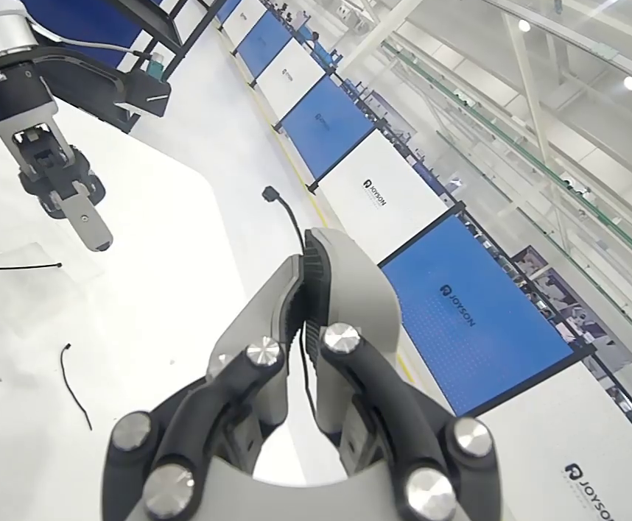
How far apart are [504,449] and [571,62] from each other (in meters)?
5.552

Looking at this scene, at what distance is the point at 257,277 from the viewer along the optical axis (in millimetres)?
2305

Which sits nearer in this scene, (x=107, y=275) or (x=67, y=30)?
(x=107, y=275)

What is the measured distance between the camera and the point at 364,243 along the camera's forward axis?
3.807m

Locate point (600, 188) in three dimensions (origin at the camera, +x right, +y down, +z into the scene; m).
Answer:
(4.465, -1.141, 5.531)

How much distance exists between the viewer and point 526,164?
5857mm

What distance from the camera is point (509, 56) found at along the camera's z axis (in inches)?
216.42

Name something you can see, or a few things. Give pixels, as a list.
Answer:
- black zip tie (271, 195)
- loose tie (18, 266)

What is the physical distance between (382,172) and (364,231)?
0.666m

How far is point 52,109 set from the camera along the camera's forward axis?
0.246 meters

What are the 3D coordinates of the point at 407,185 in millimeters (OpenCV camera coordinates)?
(955, -788, 3618)

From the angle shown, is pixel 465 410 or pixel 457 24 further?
pixel 457 24

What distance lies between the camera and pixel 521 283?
2750mm

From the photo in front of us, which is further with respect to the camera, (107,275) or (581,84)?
(581,84)

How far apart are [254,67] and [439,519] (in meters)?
6.094

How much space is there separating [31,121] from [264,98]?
559.5 cm

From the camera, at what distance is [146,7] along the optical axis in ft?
3.590

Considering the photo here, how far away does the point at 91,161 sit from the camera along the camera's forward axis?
575mm
